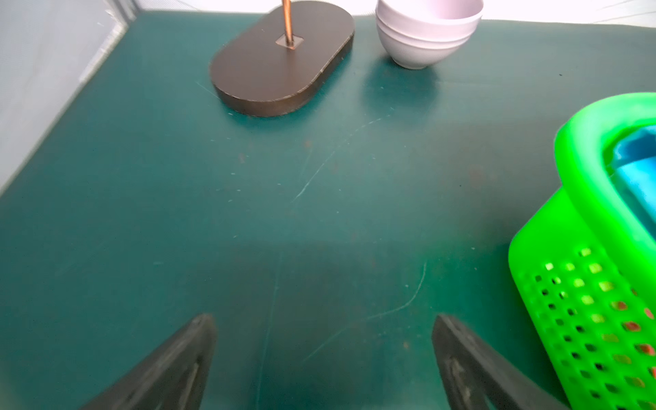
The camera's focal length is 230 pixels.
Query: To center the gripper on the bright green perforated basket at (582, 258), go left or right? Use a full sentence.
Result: From the hand's current position, the bright green perforated basket at (582, 258) is to the right.
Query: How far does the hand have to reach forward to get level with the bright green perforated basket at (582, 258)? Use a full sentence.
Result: The bright green perforated basket at (582, 258) lies ahead of the gripper tips, along the gripper axis, by 1 in.
